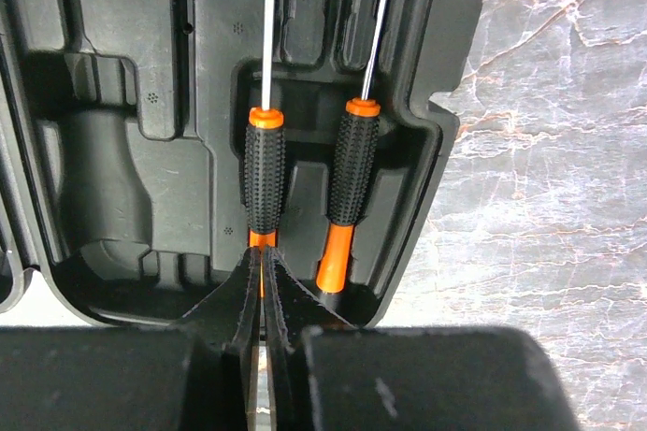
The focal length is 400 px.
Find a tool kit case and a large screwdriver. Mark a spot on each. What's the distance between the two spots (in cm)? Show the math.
Tool kit case: at (64, 93), depth ≈ 14.9 cm
Large screwdriver: at (263, 169), depth ≈ 13.2 cm
Difference in the image plane ≈ 7.9 cm
Depth difference = 14.9 - 13.2 = 1.7 cm
Distance = sqrt(difference in the image plane^2 + depth difference^2) = sqrt(7.9^2 + 1.7^2) = 8.1 cm
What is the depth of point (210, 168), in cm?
15.1
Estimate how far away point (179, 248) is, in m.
0.176
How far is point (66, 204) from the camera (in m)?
0.159
